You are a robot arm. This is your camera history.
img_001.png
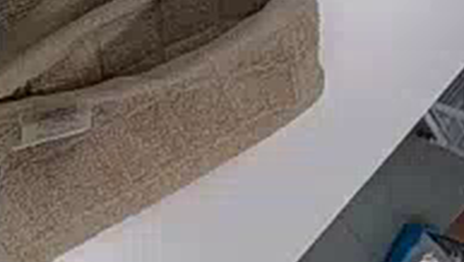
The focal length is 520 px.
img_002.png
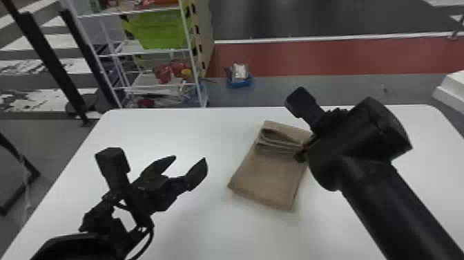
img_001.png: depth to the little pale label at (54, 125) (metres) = 0.201
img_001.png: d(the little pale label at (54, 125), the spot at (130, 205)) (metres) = 0.064
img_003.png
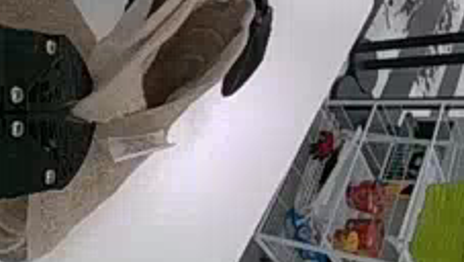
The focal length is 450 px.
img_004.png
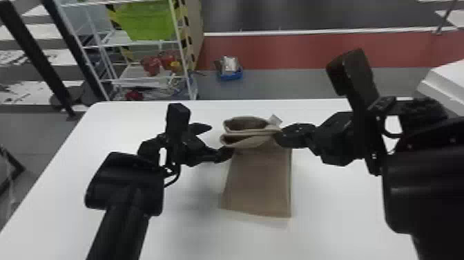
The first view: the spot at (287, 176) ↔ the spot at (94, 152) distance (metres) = 0.141
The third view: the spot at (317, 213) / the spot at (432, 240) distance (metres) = 0.545
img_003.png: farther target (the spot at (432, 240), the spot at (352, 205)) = spot at (352, 205)
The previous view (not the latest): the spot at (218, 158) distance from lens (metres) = 0.528
